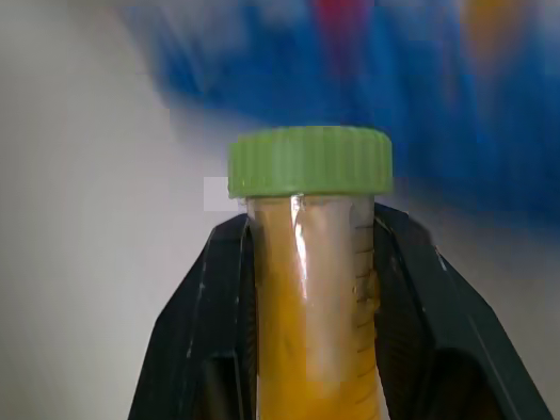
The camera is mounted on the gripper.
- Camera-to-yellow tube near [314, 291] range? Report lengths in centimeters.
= 7.8
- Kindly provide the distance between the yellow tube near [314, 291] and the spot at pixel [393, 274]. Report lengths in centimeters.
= 1.5
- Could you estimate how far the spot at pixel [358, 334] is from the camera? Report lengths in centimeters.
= 8.1
